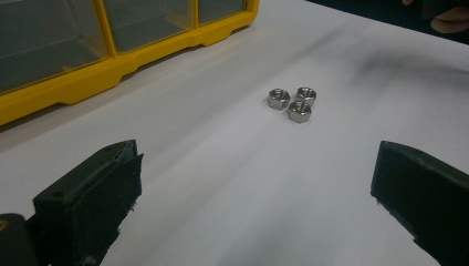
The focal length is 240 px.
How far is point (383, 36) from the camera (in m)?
0.438
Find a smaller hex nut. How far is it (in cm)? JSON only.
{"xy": [305, 93], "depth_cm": 27.3}
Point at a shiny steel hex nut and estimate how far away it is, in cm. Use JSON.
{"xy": [279, 96], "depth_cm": 26.5}
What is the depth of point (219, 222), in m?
0.168
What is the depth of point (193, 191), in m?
0.183
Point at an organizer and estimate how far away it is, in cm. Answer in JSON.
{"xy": [76, 42], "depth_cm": 22.5}
